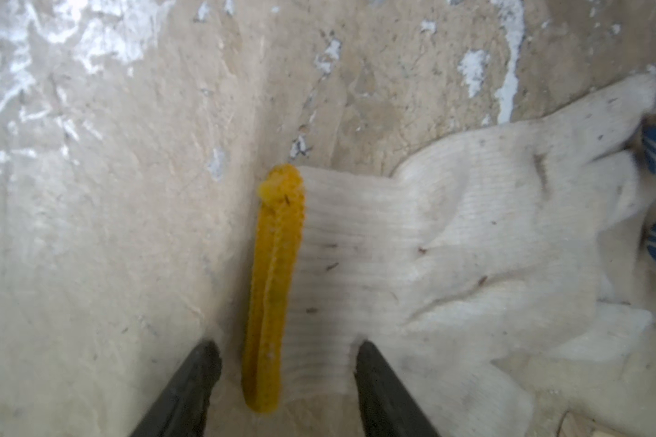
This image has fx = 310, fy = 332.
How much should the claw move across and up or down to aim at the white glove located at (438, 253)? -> Approximately 6 cm right and 2 cm up.
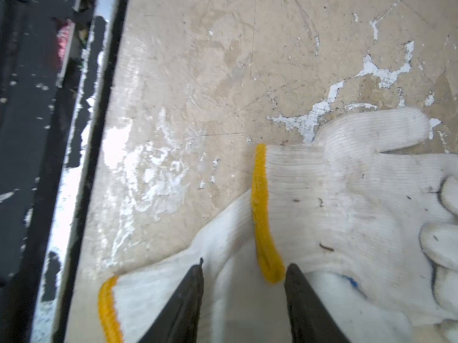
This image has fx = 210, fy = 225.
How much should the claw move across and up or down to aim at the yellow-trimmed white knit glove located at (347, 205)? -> Approximately 7 cm right and 0 cm up.
